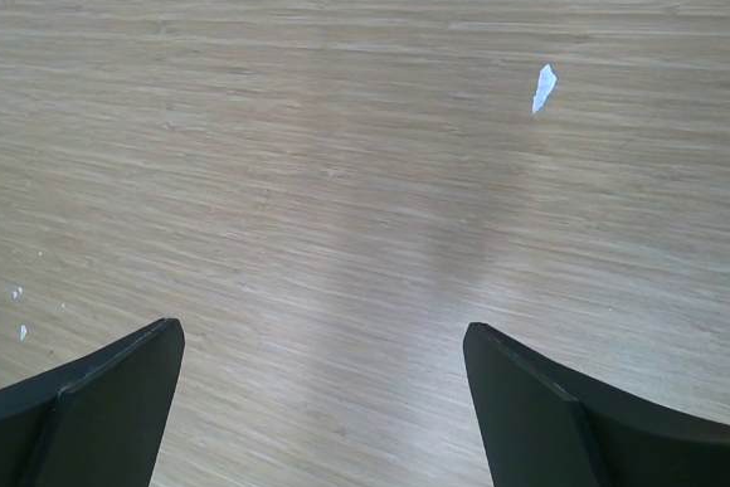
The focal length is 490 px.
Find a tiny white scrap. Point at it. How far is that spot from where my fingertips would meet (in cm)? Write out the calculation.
Where the fingertips would meet: pixel (319, 331), depth: about 14.9 cm
Tiny white scrap: pixel (546, 82), depth: about 30.4 cm
Forward = object depth - fingertip depth = 30.4 - 14.9 = 15.5 cm
Right of the fingertips: about 13.8 cm
Down from the fingertips: about -13.6 cm
Total distance = sqrt(forward^2 + right^2 + down^2) = sqrt(15.5^2 + 13.8^2 + (-13.6)^2) = 24.8 cm
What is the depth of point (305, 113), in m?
0.371
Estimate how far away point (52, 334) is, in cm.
50.1
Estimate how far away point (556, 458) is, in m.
0.090
